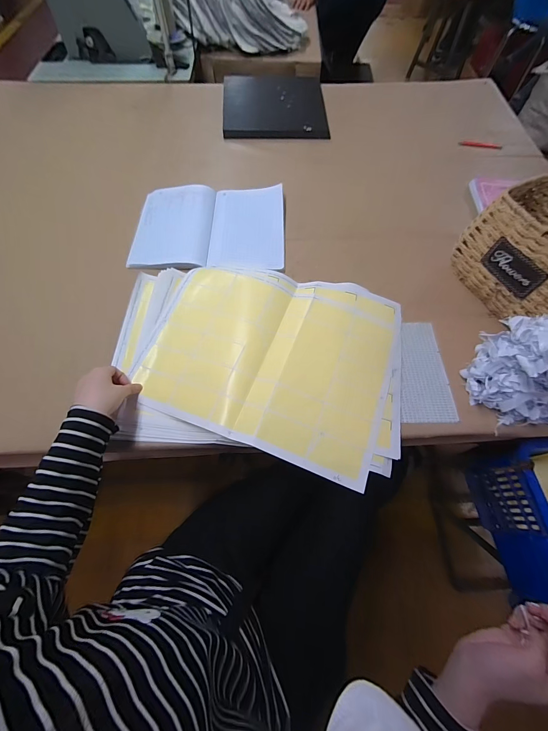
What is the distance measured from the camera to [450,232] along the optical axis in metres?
0.777

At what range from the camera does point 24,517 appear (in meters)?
0.346

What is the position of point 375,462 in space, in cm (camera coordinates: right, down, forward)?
(15.5, 14.7, 46.4)

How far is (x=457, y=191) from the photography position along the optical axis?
812mm

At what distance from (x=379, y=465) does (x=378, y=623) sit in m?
0.883

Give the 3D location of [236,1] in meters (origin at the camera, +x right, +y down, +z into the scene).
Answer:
(-0.132, -1.287, 1.074)

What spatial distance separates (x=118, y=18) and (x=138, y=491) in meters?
1.557

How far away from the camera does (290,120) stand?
88.6 centimetres

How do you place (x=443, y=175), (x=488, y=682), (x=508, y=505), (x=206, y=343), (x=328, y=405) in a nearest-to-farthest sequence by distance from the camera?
1. (x=488, y=682)
2. (x=328, y=405)
3. (x=206, y=343)
4. (x=508, y=505)
5. (x=443, y=175)

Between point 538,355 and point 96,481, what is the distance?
62.2 centimetres

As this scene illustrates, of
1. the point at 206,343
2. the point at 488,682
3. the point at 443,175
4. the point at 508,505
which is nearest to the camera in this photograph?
the point at 488,682

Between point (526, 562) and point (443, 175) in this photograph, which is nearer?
point (526, 562)

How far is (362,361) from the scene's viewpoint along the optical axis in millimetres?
533

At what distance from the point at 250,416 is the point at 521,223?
0.553 meters

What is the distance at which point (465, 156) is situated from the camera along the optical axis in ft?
2.786

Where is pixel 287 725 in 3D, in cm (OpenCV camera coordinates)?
(1.7, 45.6, 38.5)

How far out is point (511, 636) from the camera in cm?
33.2

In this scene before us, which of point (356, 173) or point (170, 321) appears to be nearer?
point (170, 321)

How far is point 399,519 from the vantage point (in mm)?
1096

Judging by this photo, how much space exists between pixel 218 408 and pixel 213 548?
24.0cm

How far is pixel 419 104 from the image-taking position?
39.13 inches

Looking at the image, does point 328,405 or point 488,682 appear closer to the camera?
point 488,682

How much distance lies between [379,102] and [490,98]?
35.3cm
